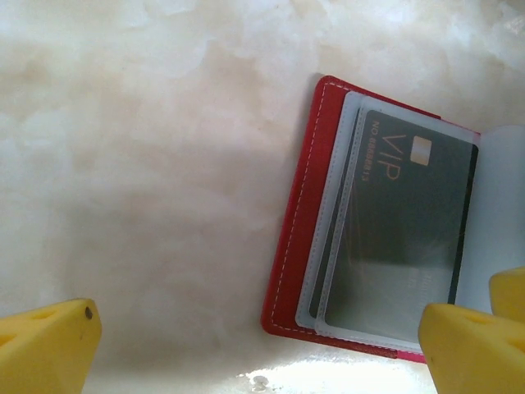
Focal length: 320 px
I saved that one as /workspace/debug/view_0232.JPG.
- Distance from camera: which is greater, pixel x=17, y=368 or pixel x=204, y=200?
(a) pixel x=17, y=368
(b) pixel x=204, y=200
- b
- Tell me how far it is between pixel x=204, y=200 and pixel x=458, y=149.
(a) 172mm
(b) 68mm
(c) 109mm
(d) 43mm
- c
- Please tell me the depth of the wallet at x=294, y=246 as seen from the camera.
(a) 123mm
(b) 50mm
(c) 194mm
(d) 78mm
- a
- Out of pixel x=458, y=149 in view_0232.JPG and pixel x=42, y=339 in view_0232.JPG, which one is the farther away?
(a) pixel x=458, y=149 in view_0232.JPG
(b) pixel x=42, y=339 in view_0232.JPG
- a
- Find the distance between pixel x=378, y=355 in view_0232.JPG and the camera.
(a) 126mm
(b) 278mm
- a
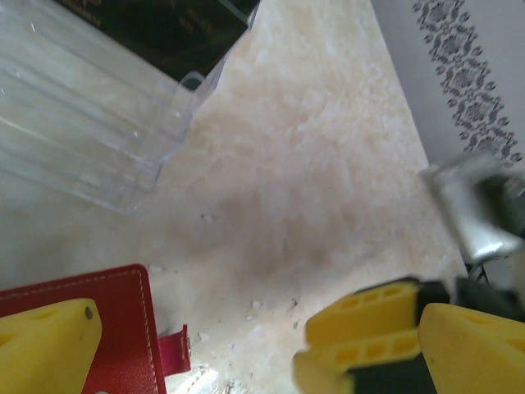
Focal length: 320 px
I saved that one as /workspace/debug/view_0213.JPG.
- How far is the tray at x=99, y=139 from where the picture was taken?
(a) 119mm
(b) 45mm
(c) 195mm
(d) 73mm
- c
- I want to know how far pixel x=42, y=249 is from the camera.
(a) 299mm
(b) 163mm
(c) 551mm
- b
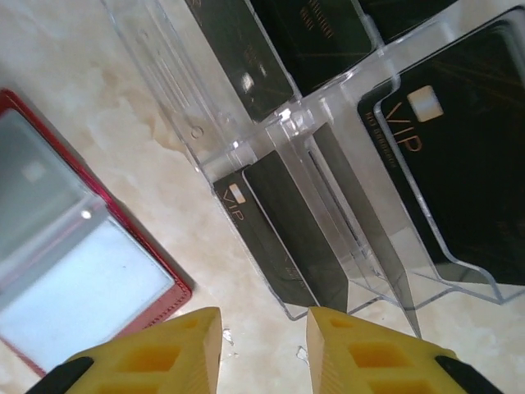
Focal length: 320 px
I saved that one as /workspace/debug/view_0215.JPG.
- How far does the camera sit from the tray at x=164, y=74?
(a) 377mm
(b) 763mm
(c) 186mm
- c
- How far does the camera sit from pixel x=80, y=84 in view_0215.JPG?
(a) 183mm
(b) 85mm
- a
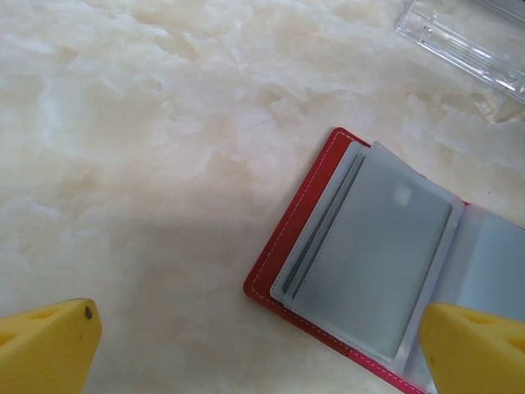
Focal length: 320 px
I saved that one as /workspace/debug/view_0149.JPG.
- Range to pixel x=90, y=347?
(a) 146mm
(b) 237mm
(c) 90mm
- c
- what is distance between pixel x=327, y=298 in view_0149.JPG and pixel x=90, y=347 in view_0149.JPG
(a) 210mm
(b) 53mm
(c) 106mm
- c
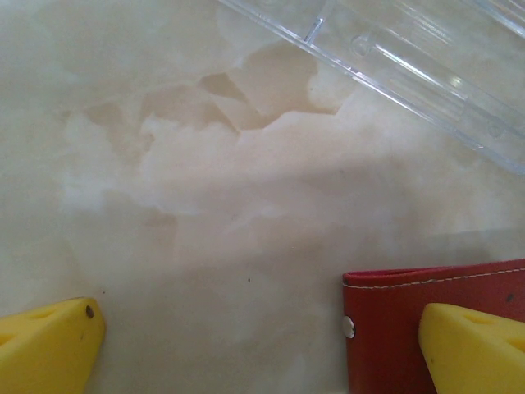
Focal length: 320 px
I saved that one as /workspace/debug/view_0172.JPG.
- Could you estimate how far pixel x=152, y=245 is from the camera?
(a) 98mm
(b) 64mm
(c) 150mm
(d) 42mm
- a
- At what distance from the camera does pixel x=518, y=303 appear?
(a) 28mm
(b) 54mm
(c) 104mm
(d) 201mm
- c
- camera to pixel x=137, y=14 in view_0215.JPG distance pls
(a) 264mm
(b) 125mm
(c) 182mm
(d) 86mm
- c
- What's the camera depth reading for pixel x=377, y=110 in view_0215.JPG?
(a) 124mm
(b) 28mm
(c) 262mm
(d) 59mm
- a
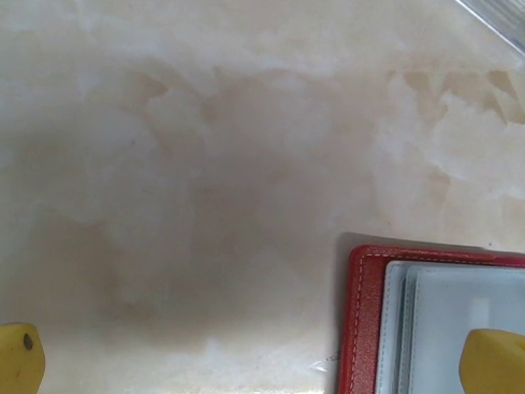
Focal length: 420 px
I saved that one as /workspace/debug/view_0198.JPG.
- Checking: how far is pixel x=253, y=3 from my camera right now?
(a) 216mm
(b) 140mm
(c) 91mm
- b
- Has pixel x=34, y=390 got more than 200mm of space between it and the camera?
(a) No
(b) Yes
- a
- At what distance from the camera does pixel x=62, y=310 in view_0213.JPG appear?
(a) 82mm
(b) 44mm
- a
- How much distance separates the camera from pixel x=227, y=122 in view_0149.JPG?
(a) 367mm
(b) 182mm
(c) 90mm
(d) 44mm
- b
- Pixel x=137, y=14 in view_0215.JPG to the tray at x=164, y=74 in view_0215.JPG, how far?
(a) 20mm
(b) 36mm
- b
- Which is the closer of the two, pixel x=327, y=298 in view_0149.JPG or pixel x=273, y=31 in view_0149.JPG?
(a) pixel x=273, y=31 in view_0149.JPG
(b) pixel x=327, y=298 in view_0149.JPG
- b
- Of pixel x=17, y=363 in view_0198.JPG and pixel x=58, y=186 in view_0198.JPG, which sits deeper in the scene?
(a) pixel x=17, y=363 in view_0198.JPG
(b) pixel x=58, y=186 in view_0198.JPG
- b
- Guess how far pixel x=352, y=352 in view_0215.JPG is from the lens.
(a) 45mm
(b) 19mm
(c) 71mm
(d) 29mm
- c
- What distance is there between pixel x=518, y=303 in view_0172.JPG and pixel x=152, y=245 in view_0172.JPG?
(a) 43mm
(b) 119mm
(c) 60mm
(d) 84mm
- b
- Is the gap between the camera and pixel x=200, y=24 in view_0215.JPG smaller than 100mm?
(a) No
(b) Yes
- a
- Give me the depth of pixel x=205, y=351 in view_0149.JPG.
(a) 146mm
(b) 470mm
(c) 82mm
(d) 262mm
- a
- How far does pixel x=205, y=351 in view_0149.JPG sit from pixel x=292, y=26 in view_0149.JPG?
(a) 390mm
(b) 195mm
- b
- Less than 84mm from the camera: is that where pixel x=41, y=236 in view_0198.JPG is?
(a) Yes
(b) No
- b
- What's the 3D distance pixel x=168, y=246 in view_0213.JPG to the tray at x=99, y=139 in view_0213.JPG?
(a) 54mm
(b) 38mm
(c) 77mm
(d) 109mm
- c
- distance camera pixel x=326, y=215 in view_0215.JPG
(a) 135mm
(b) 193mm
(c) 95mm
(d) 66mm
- b
